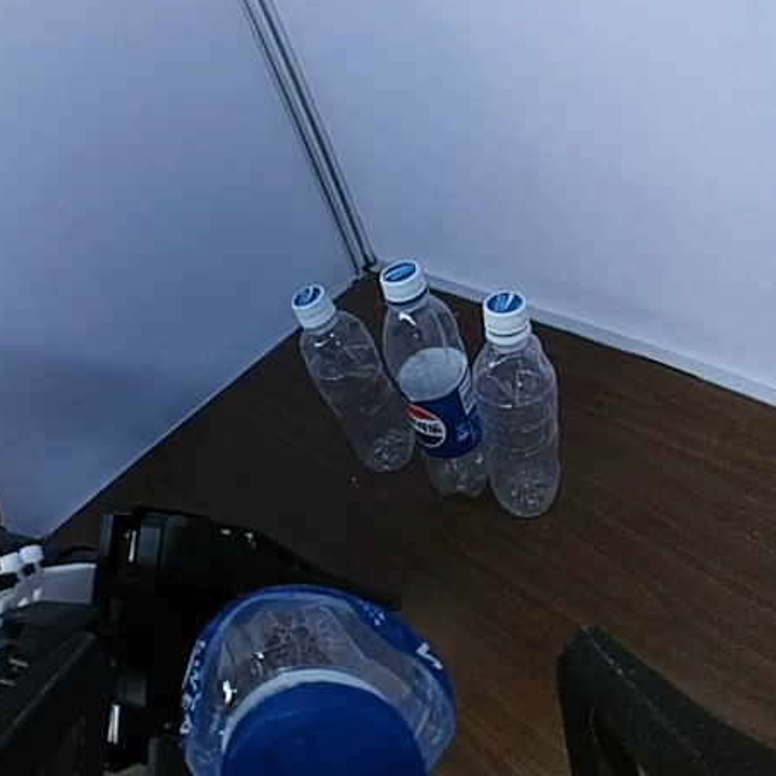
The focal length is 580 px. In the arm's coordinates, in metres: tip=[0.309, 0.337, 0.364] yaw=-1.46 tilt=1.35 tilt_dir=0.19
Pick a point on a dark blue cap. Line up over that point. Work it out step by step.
Dark blue cap: at (316, 728)
Where the gripper would land: (348, 684)
Offset right in the picture ≈ 0.002 m
Offset up in the picture ≈ -0.014 m
Picture right, in the arm's axes = (cos(yaw), sin(yaw)) = (cos(-1.46), sin(-1.46)) = (0.111, -0.994)
Picture up, in the arm's axes = (-sin(yaw), cos(yaw)) = (0.994, 0.111)
Move = offset right × picture right + offset up × picture up = 0.002 × (0.111, -0.994) + (-0.014) × (0.994, 0.111) = (-0.014, -0.004) m
Target = tip + move = (0.309, 0.337) + (-0.014, -0.004) = (0.295, 0.333) m
Distance to move = √((-0.014)² + (-0.004)²) = 0.015 m
Lined up before moving (within 0.02 m)? 0.015 < 0.02, so yes
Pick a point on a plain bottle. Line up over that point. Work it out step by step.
Plain bottle: at (515, 376)
Where the gripper would land: (348, 684)
Offset right in the picture ≈ 0.070 m
Offset up in the picture ≈ 0.261 m
Picture right, in the arm's axes = (cos(yaw), sin(yaw)) = (cos(-1.46), sin(-1.46)) = (0.111, -0.994)
Picture up, in the arm's axes = (-sin(yaw), cos(yaw)) = (0.994, 0.111)
Move = offset right × picture right + offset up × picture up = 0.070 × (0.111, -0.994) + 0.261 × (0.994, 0.111) = (0.267, -0.041) m
Target = tip + move = (0.309, 0.337) + (0.267, -0.041) = (0.576, 0.296) m
Distance to move = √(0.267² + (-0.041)²) = 0.270 m
Lined up before moving (within 0.02 m)? 0.270 ≥ 0.02, so no
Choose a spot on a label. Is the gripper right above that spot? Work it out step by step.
Label: at (447, 424)
Where the gripper would land: (348, 684)
Offset right in the picture ≈ 0.012 m
Offset up in the picture ≈ 0.292 m
Picture right, in the arm's axes = (cos(yaw), sin(yaw)) = (cos(-1.46), sin(-1.46)) = (0.111, -0.994)
Picture up, in the arm's axes = (-sin(yaw), cos(yaw)) = (0.994, 0.111)
Move = offset right × picture right + offset up × picture up = 0.012 × (0.111, -0.994) + 0.292 × (0.994, 0.111) = (0.292, 0.020) m
Target = tip + move = (0.309, 0.337) + (0.292, 0.020) = (0.601, 0.357) m
Distance to move = √(0.292² + 0.020²) = 0.293 m
Lined up (within 0.02 m)? 0.293 ≥ 0.02, so no
